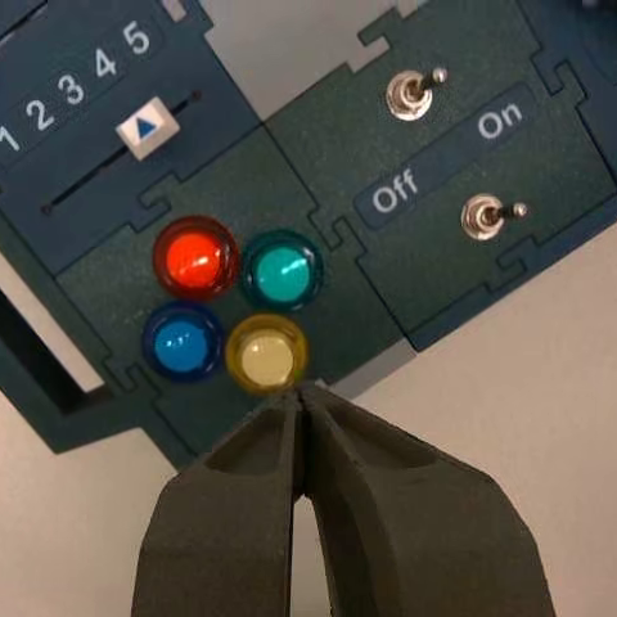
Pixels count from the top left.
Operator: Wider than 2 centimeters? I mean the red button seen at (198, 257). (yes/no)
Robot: Yes.
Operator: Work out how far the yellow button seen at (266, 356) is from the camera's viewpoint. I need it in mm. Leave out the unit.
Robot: 212
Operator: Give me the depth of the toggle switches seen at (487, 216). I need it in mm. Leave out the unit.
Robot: 206
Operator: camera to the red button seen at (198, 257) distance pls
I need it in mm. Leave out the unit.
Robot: 203
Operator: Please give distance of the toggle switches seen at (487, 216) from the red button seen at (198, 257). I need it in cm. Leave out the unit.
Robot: 10.8
